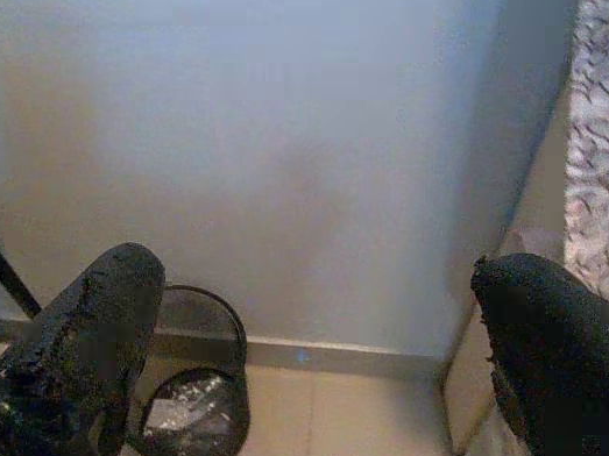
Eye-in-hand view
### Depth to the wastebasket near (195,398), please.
About 81.5 centimetres.

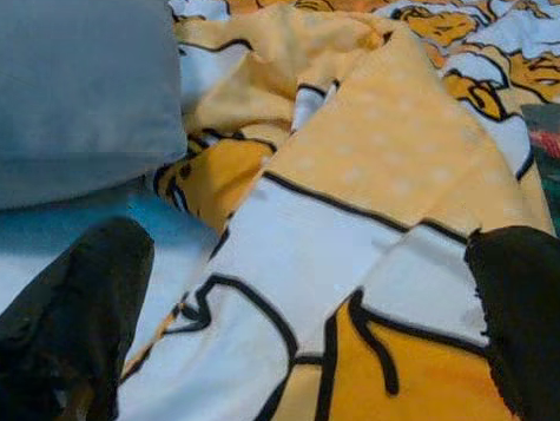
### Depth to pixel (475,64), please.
About 43.6 centimetres.

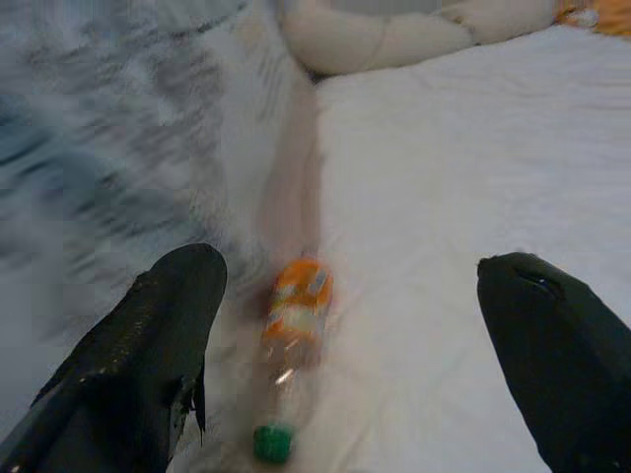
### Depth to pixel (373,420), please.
About 31.0 centimetres.

